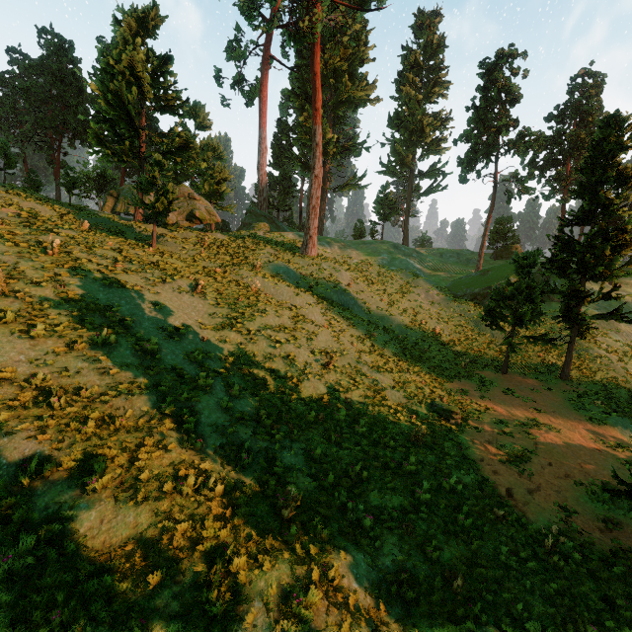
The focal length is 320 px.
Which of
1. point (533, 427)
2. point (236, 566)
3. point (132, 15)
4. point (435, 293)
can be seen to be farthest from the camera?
point (435, 293)

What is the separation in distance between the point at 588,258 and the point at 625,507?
13.2 m

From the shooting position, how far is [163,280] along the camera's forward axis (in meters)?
16.2

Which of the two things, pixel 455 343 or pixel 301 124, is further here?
pixel 301 124

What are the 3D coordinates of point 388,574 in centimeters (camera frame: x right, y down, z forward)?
(164, 585, 716)

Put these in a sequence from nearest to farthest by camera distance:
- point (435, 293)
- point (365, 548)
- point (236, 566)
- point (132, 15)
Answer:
1. point (236, 566)
2. point (365, 548)
3. point (132, 15)
4. point (435, 293)

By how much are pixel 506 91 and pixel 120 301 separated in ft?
134

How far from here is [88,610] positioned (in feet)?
16.1

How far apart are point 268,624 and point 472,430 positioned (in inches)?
550

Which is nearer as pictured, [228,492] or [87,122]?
[228,492]

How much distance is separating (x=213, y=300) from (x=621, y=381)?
28.2 meters

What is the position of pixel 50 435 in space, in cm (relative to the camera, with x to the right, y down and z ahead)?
(-588, 266, 701)

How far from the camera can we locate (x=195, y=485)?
734 centimetres

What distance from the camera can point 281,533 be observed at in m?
6.99

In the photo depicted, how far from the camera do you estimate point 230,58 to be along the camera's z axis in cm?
4712

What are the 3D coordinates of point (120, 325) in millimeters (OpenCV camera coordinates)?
(-7233, 348, 11719)

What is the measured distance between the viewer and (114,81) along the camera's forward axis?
22.3 meters

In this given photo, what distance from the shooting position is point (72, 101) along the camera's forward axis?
4616cm

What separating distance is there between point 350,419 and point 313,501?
5106mm

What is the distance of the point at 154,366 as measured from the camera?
10555 mm

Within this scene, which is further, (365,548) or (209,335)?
(209,335)

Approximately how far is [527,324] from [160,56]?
3537 centimetres

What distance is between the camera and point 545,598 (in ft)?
25.6
